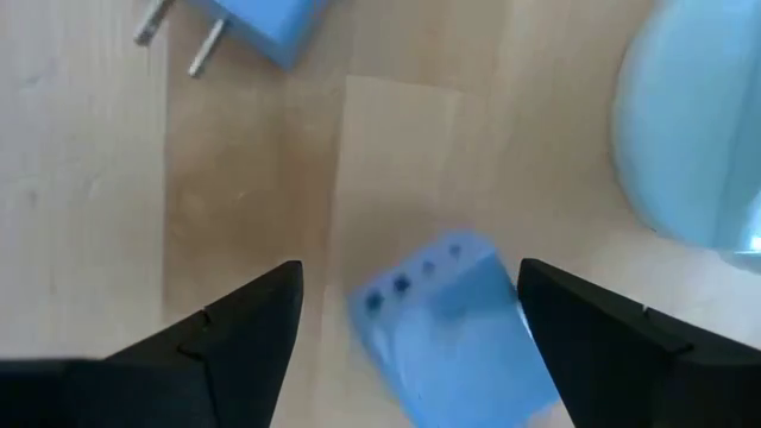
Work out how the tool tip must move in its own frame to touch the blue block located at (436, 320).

right: 0.5 centimetres, down: 0.7 centimetres, back: 1.0 centimetres

